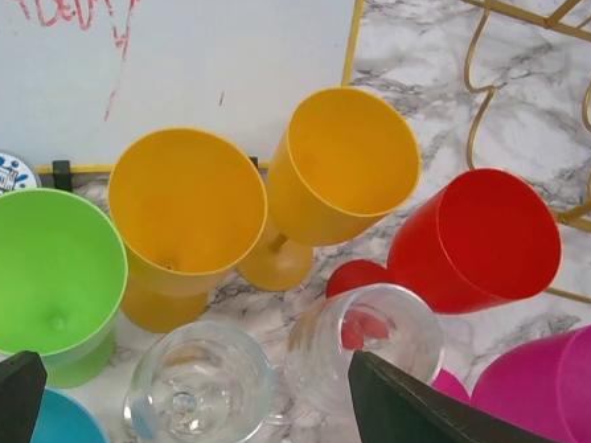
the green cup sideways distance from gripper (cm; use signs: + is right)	-10.2
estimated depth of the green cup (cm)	30.4
